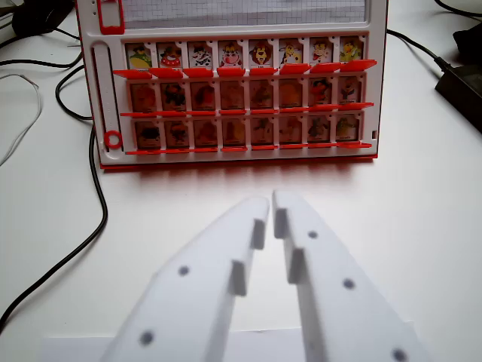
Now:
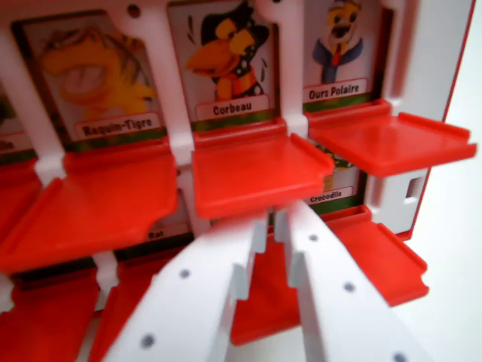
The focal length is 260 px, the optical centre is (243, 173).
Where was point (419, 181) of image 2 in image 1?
[376, 132]
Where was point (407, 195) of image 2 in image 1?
[372, 137]
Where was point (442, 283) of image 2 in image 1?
[391, 176]
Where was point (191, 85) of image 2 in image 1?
[309, 96]
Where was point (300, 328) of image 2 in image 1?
[333, 179]
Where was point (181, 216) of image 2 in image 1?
[298, 133]
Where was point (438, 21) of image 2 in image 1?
[372, 84]
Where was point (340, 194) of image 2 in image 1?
[349, 137]
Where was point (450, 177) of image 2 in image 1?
[400, 146]
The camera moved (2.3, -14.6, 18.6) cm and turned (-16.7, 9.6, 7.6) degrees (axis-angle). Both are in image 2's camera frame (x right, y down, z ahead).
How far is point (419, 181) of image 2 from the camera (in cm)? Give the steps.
In image 1: (376, 132)
Lens distortion: small
With the camera's turn undone = (376, 132) rotated by (16.7, -9.6, -7.6) degrees = (323, 38)
Shift in y = 38 - 181 = -143 px
Pixels from centre = 38 - 173 = -135 px
Depth = (focal length × move down - pixels from centre × move ahead) / shift = (260 × (-14.6) - (-135) × 18.6) / (-143) = (-3796 - (-2511)) / (-143) = -1285 / (-143) = 9.0 cm
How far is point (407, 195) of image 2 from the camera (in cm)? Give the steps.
In image 1: (372, 137)
Lens distortion: small
With the camera's turn undone = (372, 137) rotated by (16.7, -9.6, -7.6) degrees = (320, 44)
Shift in y = 44 - 195 = -151 px
Pixels from centre = 44 - 173 = -129 px
Depth = (focal length × move down - pixels from centre × move ahead) / shift = (260 × (-14.6) - (-129) × 18.6) / (-151) = (-3796 - (-2399.4)) / (-151) = -1396.6 / (-151) = 9.2 cm
